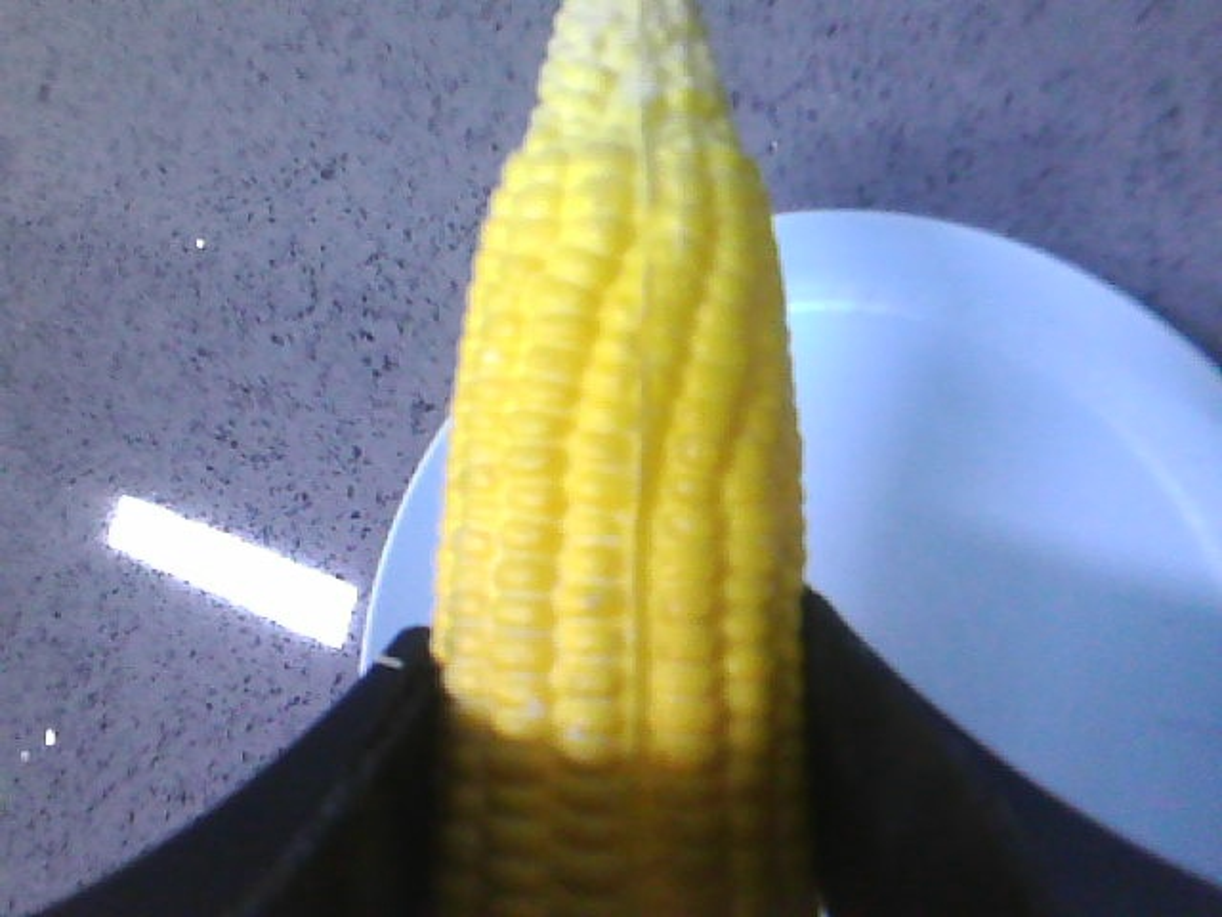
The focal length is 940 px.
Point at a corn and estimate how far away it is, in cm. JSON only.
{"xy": [621, 553], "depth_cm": 9.3}
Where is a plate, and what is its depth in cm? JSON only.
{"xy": [1012, 430], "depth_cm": 17.4}
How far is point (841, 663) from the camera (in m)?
0.099
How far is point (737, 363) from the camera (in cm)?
10.0
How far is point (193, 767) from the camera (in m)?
0.260
